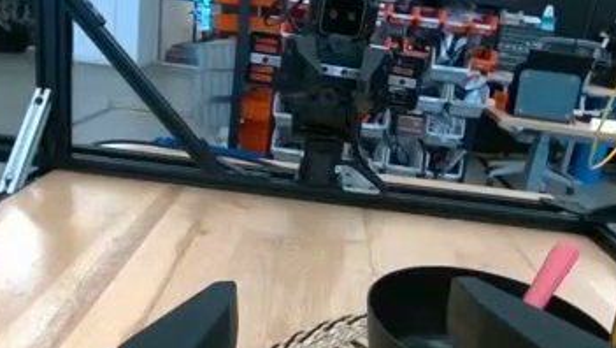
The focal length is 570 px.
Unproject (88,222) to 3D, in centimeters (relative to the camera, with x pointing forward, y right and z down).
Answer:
(60.9, -24.0, 5.3)

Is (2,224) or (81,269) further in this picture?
(2,224)

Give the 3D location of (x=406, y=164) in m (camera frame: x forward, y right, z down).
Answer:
(2.432, 0.413, -0.037)

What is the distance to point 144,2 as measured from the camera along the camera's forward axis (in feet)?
16.810

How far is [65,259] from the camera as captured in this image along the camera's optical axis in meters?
0.519

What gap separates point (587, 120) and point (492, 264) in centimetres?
203.8

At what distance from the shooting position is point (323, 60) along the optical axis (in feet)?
1.940

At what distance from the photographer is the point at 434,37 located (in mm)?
2307

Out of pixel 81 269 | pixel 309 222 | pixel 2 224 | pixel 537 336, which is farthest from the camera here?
pixel 309 222

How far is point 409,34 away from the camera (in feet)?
7.602

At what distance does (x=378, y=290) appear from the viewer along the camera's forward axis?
15.95 inches

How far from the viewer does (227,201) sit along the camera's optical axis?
72.6 centimetres

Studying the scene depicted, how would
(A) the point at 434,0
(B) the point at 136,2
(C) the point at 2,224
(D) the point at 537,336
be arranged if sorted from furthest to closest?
1. (B) the point at 136,2
2. (A) the point at 434,0
3. (C) the point at 2,224
4. (D) the point at 537,336

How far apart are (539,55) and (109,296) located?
7.257 feet

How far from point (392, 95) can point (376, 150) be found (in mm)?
1825

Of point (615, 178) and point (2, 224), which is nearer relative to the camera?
point (2, 224)

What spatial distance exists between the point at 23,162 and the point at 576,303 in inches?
25.38

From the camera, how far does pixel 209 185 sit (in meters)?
0.767

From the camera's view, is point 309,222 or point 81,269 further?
point 309,222

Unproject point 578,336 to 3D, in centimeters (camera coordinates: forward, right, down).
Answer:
(7.8, 3.7, 2.2)

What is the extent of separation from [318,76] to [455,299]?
46.8 cm

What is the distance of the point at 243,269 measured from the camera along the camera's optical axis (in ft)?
1.775

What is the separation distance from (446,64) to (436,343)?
2.010m
